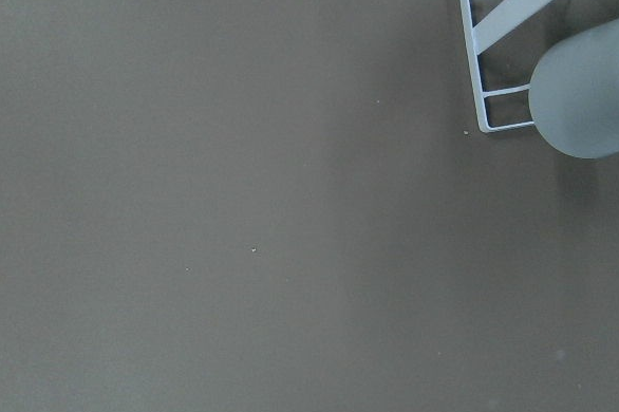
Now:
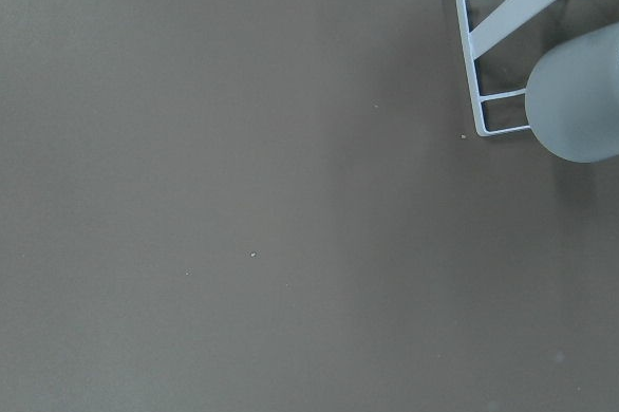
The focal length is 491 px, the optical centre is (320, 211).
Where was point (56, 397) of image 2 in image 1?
[55, 392]
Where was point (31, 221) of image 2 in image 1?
[30, 215]
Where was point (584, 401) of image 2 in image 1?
[585, 399]
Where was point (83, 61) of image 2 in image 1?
[84, 54]
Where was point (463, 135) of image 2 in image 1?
[465, 131]
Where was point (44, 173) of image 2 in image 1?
[44, 167]
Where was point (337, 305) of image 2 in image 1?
[338, 302]
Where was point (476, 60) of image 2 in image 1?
[480, 55]
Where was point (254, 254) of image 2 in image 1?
[254, 249]
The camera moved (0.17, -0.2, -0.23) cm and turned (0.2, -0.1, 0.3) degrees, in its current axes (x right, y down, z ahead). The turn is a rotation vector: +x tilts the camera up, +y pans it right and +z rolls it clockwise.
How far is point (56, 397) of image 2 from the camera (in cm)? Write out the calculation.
Same point in image 1: (55, 392)
Lens distortion: small
With the camera's turn undone = (55, 392) rotated by (-0.2, 0.1, -0.3) degrees = (57, 395)
Disparity in y = 395 - 397 = -2 px, too small to triangulate
Depth by eye ~ 36.3 cm
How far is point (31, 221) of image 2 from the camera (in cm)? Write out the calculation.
Same point in image 1: (30, 215)
Lens distortion: small
With the camera's turn undone = (30, 215) rotated by (-0.2, 0.1, -0.3) degrees = (31, 218)
Disparity in y = 218 - 221 = -3 px, too small to triangulate
Depth by eye ~ 36.1 cm
